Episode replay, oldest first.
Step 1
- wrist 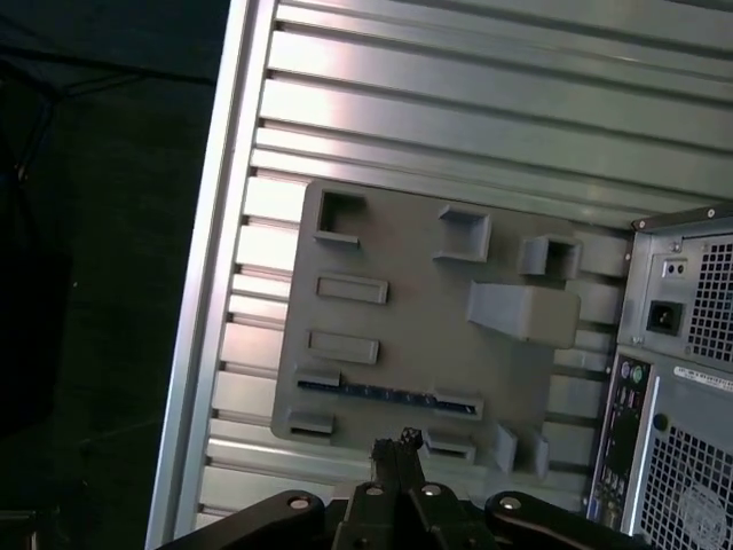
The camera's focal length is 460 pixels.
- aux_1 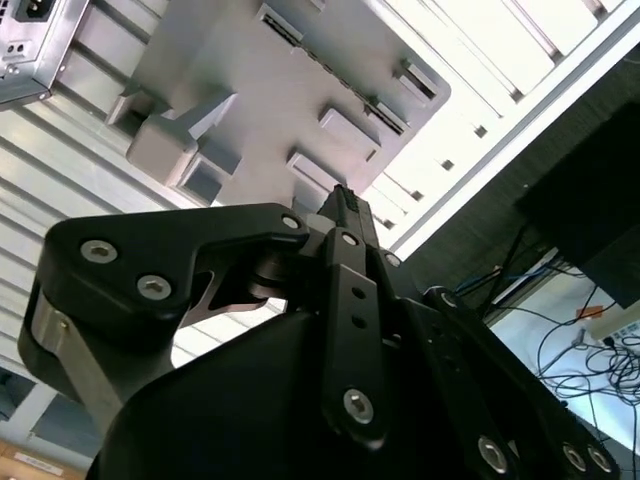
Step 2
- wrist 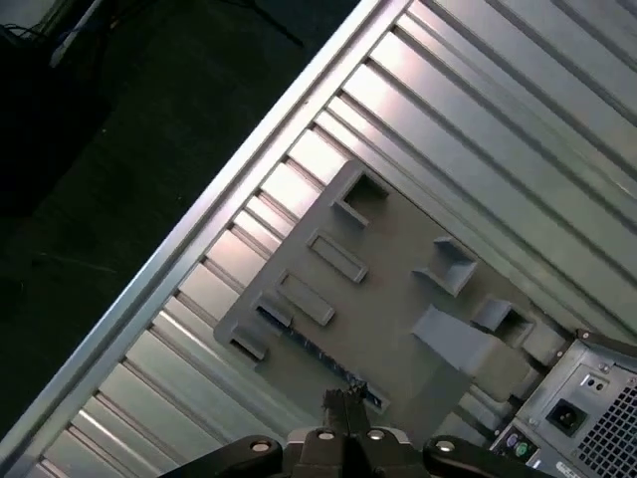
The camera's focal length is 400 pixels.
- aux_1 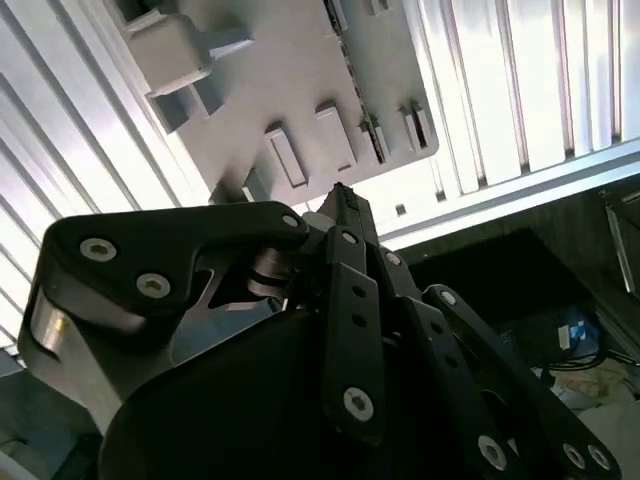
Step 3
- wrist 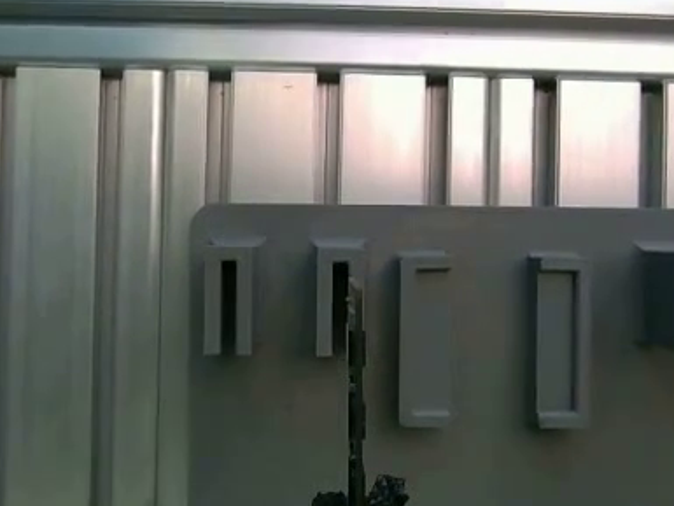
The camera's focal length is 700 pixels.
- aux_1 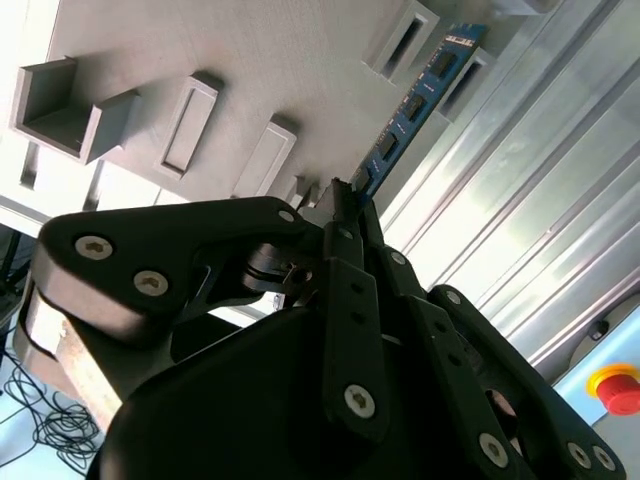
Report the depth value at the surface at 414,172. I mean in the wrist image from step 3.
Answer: 251 mm.
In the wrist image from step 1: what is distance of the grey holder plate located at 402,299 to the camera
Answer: 362 mm.
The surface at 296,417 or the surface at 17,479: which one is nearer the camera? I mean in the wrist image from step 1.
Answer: The surface at 296,417.
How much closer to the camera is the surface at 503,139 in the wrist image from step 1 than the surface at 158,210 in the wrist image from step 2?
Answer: 792 mm.
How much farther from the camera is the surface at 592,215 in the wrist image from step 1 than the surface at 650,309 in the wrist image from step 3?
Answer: 125 mm.
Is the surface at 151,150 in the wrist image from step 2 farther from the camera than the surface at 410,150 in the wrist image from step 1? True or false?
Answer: True.
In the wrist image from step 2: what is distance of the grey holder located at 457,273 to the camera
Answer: 338 mm.
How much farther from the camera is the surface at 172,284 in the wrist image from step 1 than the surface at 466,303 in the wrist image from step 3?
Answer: 921 mm.
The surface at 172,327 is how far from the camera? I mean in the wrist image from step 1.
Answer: 1168 mm.
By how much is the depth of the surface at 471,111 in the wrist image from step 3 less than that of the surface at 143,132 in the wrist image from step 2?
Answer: 917 mm.
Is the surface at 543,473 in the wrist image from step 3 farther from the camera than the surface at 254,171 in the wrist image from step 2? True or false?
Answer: False.
